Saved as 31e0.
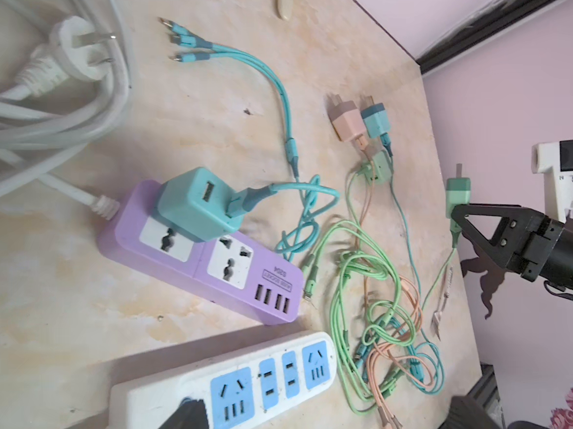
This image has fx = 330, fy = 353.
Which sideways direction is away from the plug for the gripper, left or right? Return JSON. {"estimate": "right"}
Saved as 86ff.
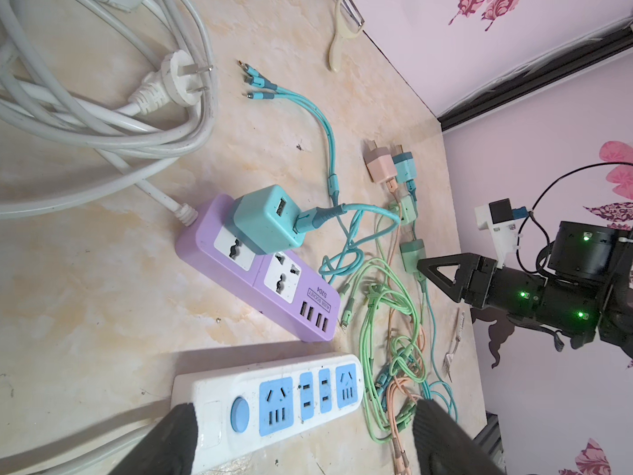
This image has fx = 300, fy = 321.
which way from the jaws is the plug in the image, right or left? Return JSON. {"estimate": "left"}
